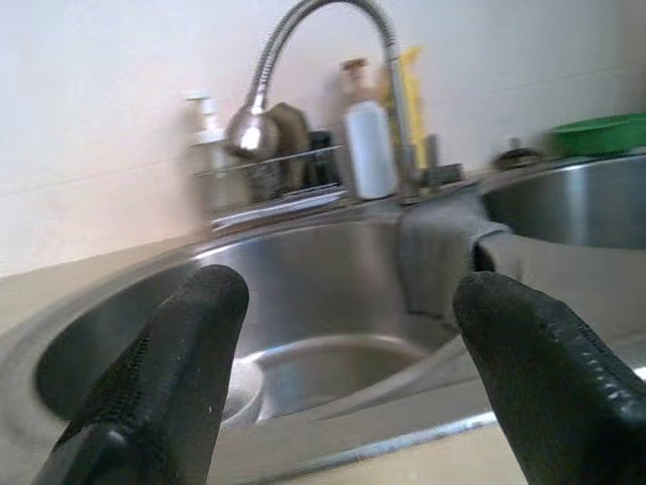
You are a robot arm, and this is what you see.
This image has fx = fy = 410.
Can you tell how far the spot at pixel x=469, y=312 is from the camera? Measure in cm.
around 9.6 centimeters
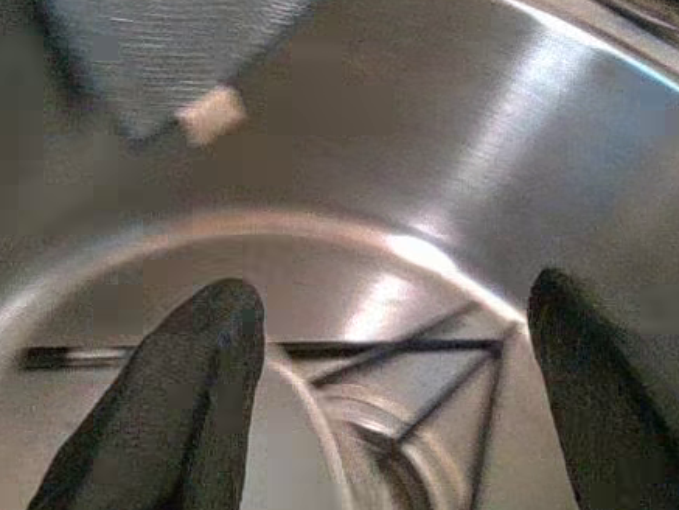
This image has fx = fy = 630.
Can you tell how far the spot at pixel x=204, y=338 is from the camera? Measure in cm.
around 7.7 centimeters
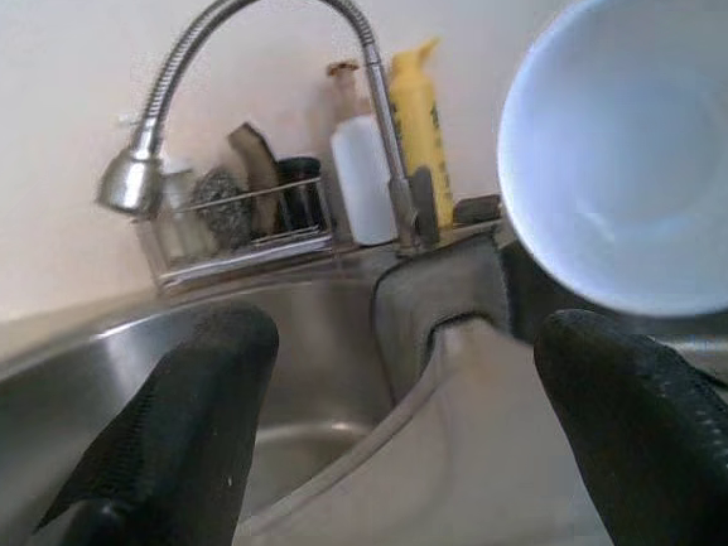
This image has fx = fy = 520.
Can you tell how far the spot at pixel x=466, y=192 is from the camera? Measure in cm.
around 59.3 centimeters
